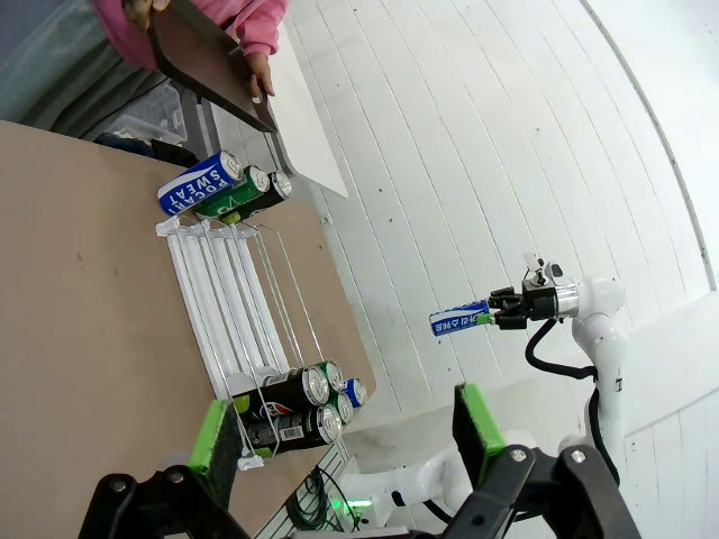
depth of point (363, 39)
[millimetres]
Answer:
It's 2119 mm away.
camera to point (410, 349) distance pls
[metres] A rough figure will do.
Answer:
Point (410, 349) sits about 2.14 m away.
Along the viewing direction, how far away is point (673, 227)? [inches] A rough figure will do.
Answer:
67 in from the camera.
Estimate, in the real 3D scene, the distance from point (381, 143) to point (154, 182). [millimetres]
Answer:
Looks like 1720 mm.
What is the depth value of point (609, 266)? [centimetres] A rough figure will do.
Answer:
Close to 182 cm.
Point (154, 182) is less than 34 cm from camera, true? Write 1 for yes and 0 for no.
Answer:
0
